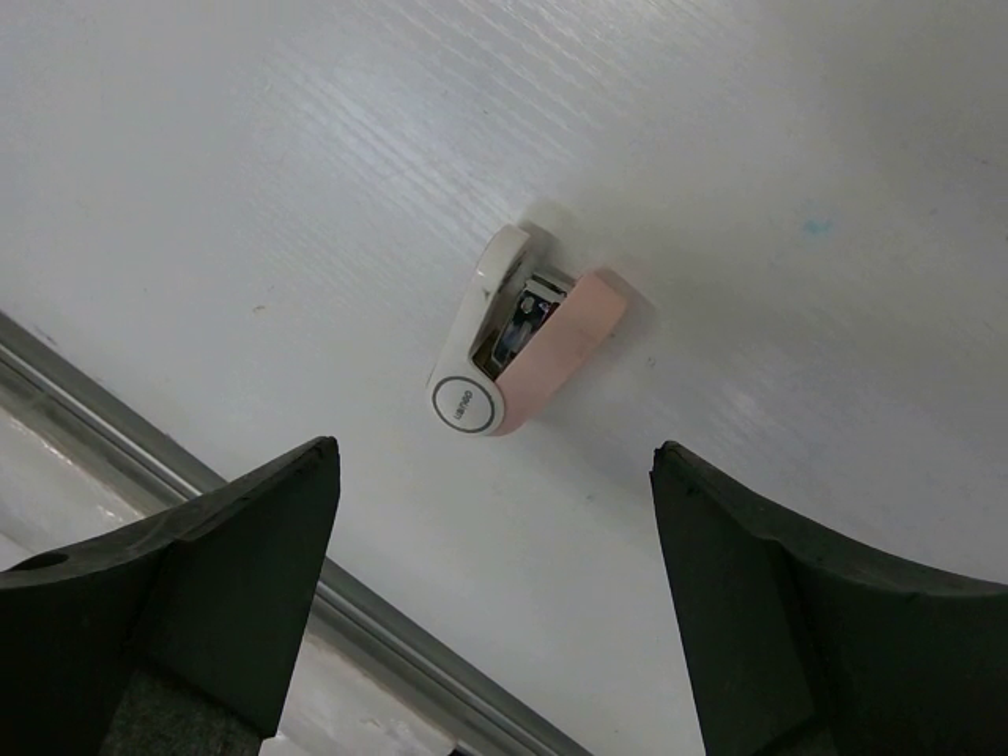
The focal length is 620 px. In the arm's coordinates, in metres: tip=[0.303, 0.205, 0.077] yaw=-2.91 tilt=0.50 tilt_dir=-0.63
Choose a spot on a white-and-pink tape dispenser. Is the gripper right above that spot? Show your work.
White-and-pink tape dispenser: at (520, 355)
Spot straight below the gripper: (544, 377)
Error right in the picture ≈ -0.007 m
Error up in the picture ≈ 0.006 m
Picture right, in the arm's axes = (cos(yaw), sin(yaw)) = (cos(-2.91), sin(-2.91)) = (-0.973, -0.230)
Picture up, in the arm's axes = (-sin(yaw), cos(yaw)) = (0.230, -0.973)
Move = error right × picture right + error up × picture up = -0.007 × (-0.973, -0.230) + 0.006 × (0.230, -0.973) = (0.008, -0.004) m
Goal = tip + move = (0.303, 0.205) + (0.008, -0.004) = (0.311, 0.201) m
Length of the move = √(0.008² + (-0.004)²) = 0.009 m
Lined up (within 0.02 m)? 0.009 < 0.02, so yes
